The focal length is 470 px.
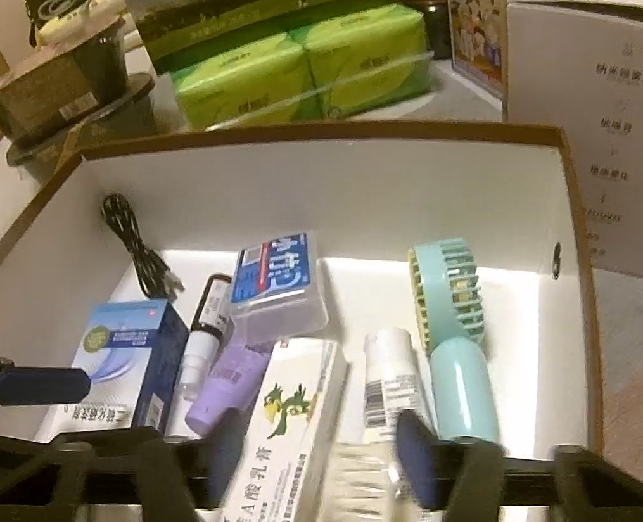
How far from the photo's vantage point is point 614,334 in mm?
263

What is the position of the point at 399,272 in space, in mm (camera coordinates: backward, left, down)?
(-333, -55, 7)

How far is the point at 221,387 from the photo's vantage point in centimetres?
26.8

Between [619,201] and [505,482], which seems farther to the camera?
[619,201]

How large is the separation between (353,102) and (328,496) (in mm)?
392

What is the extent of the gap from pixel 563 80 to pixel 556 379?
15.7cm

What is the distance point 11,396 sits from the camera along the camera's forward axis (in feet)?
0.598

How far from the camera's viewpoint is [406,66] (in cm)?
47.2

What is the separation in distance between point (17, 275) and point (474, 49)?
0.490 m

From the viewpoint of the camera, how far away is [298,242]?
32.2cm

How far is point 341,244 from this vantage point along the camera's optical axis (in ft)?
1.114

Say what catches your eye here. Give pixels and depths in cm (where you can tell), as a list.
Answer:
- pale bristle brush (361,494)
- white ointment carton (286,425): 24.2 cm

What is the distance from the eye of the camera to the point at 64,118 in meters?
0.477

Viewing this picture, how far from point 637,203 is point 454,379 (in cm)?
16.3

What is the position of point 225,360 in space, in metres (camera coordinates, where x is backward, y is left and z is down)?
(-0.285, 0.060, 0.061)

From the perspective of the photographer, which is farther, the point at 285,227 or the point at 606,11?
the point at 285,227

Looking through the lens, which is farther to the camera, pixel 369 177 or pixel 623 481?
pixel 369 177

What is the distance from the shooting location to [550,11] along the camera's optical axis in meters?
0.196
